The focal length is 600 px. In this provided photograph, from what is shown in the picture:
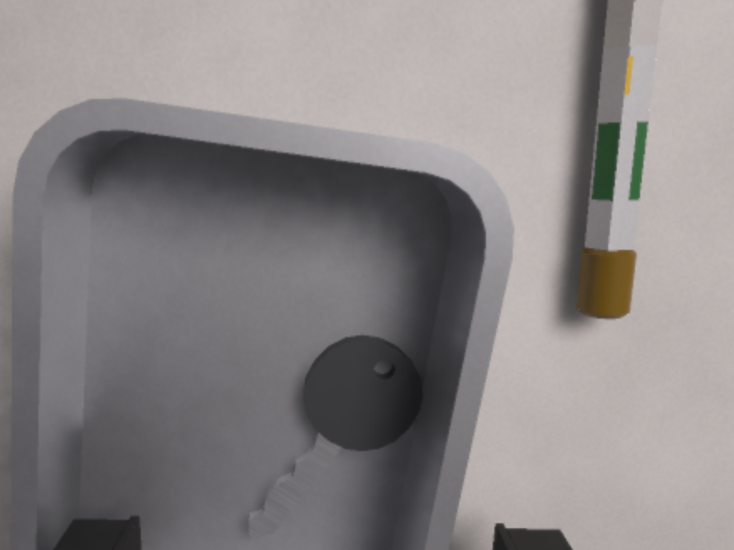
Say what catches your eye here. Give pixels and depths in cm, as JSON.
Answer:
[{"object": "key", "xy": [346, 416], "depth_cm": 11.6}, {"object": "tray", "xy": [210, 371], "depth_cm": 11.4}, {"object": "pencil", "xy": [624, 109], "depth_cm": 10.7}]

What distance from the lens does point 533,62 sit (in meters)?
0.113

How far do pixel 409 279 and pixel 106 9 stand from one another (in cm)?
7.2

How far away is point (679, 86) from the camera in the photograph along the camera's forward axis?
0.383 feet

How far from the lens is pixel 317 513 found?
0.123m

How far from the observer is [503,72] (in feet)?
0.369

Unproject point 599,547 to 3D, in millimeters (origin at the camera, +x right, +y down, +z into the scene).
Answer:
(52, 62, 136)

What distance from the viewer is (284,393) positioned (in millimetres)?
117

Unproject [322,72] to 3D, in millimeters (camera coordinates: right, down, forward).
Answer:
(-8, -36, 109)

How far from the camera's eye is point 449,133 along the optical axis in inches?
4.47

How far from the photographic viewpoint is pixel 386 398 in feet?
0.380

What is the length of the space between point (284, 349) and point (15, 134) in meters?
0.062

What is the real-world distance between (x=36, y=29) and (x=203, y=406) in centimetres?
7.4

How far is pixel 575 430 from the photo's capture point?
129mm
